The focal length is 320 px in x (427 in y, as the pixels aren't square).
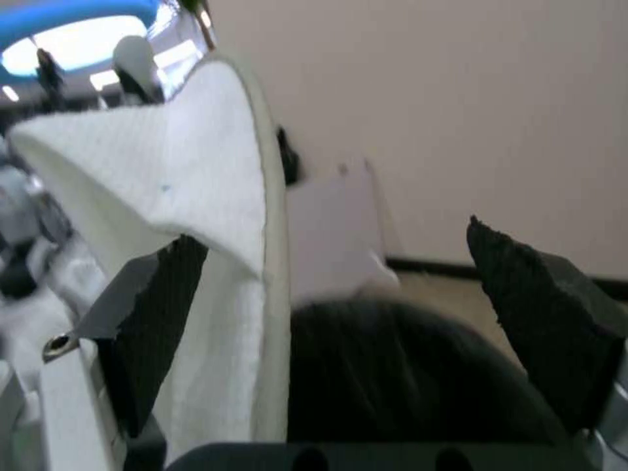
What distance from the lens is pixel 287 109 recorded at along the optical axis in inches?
70.86

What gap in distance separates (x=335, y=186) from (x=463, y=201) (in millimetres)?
469

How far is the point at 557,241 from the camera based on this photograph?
95.7 centimetres

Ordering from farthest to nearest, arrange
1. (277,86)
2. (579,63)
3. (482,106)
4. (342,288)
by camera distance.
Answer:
(277,86) > (342,288) > (482,106) > (579,63)

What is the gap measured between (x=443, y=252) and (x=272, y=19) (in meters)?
1.224

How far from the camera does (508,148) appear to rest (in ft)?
3.232

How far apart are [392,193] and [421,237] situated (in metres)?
0.187

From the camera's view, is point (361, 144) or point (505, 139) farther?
point (361, 144)

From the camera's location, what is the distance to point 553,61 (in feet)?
2.768

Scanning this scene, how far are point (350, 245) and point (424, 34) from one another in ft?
2.086

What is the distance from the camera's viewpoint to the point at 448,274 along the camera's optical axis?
50.03 inches

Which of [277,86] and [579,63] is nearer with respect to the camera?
[579,63]

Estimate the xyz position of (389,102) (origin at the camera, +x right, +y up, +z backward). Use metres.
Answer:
(0.295, 0.395, -1.268)

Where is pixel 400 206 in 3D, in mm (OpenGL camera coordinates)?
(362, 93, -1368)

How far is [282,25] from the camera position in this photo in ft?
5.321

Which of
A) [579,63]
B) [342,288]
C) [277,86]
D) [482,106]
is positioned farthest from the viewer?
[277,86]

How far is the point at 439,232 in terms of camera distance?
125.6 cm

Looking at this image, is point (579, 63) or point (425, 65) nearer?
point (579, 63)

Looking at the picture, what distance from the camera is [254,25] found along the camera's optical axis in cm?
180.3

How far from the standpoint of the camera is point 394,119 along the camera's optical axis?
4.164 ft

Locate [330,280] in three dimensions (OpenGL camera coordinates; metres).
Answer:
(0.058, -0.132, -1.257)

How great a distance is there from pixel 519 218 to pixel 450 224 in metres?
0.238

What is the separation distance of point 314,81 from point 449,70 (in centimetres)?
69.3
